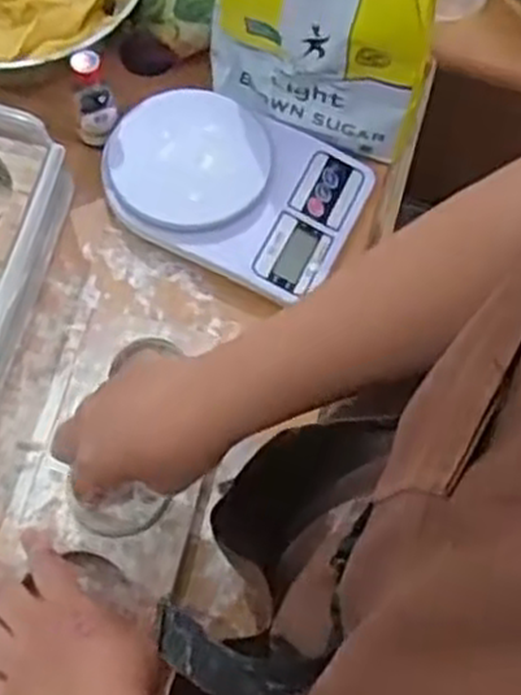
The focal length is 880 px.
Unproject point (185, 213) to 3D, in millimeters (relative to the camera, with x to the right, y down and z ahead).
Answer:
(-57, -101, 653)

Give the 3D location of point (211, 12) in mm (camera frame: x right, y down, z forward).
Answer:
(-40, -271, 693)

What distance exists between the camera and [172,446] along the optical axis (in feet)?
1.606

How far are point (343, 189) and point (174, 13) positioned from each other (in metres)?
0.195

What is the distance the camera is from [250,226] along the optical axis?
26.10 inches

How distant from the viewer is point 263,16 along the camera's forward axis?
614 mm

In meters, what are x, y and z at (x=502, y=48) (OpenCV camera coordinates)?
(0.217, -0.269, 0.780)

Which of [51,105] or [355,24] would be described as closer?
[355,24]

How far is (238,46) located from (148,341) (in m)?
0.244

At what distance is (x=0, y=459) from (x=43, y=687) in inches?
6.98

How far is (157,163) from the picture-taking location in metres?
0.663

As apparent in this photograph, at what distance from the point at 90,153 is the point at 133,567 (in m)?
0.327

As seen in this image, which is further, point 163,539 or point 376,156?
point 376,156

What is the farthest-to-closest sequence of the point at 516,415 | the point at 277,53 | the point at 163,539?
the point at 277,53 > the point at 163,539 > the point at 516,415

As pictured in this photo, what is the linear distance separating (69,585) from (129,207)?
0.278 meters

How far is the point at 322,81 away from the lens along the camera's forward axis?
654mm

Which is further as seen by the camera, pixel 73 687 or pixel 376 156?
pixel 376 156

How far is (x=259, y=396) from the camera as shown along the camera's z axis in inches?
18.67

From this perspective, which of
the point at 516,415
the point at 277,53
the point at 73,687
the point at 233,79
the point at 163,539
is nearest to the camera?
the point at 516,415

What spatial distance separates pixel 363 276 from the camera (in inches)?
17.67

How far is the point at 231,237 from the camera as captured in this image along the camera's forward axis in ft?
2.154

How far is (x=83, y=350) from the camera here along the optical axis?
2.054ft

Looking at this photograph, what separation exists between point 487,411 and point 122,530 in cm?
37.8
